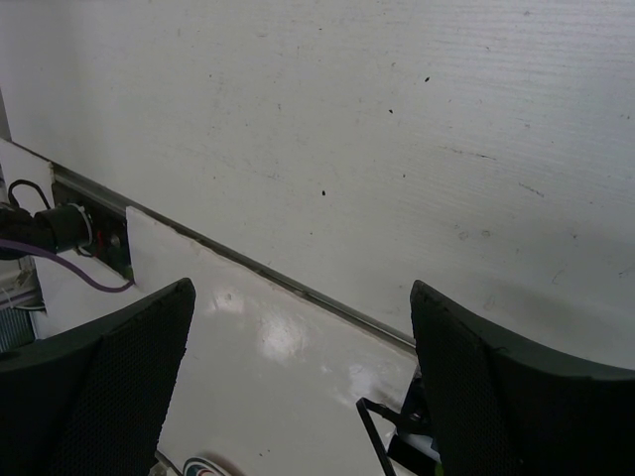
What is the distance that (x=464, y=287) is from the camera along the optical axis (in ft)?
0.923

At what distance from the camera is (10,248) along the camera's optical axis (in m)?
0.468

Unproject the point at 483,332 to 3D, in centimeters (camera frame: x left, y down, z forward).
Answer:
(-3.9, 2.1, 9.2)

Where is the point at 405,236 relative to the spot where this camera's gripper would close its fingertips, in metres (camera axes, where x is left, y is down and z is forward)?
(-0.073, -0.022, 0.147)

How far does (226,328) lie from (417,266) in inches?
10.20

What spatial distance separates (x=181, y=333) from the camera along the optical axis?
136 millimetres

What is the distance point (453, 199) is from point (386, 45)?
0.114 m

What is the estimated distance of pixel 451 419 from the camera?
9.9 centimetres

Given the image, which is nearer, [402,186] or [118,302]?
[402,186]

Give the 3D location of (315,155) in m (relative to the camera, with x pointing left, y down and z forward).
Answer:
(0.002, -0.073, 0.320)

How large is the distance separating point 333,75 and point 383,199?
0.100 metres

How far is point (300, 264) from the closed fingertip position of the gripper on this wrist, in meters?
0.219

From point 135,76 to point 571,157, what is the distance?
422mm

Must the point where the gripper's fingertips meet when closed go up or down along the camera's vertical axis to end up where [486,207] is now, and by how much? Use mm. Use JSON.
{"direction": "up", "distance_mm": 40}

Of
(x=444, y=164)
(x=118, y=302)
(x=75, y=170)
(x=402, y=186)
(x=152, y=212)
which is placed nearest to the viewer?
(x=444, y=164)

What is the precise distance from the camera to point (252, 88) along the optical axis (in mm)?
336

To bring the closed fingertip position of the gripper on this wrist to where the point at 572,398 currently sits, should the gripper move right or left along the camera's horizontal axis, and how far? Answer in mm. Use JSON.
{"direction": "right", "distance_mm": 40}

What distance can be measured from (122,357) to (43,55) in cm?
60.5

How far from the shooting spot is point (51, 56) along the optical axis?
51.0 cm

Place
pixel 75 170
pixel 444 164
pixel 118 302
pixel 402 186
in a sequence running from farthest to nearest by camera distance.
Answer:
pixel 118 302 → pixel 75 170 → pixel 402 186 → pixel 444 164

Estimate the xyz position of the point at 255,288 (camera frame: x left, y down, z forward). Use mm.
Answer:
(65, 46, 408)

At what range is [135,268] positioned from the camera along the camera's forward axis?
54.2 cm

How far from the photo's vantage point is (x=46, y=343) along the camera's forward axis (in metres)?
0.082

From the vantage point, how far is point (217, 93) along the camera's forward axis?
361 millimetres

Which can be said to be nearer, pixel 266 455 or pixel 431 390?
pixel 431 390

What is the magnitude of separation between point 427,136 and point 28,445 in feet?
0.842

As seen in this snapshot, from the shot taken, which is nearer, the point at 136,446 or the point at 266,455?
the point at 136,446
